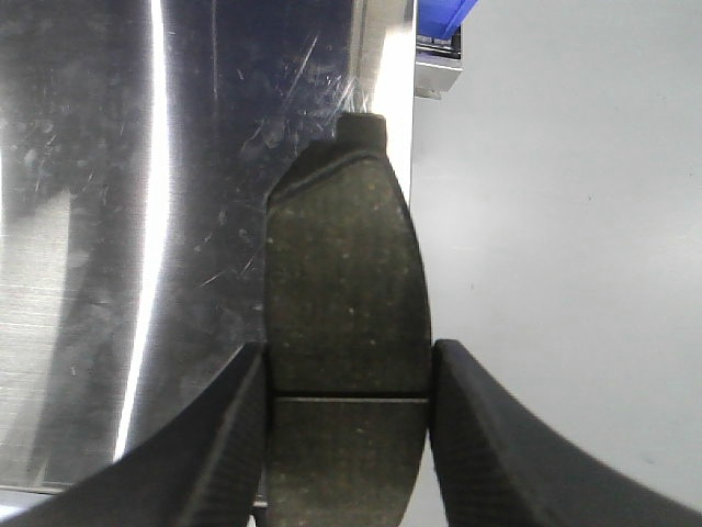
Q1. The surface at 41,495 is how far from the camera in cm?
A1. Approximately 24.7 cm

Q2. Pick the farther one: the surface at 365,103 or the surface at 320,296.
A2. The surface at 365,103

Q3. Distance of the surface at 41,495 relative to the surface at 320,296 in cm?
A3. Approximately 21.9 cm

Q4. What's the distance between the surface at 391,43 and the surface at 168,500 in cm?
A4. Approximately 28.5 cm

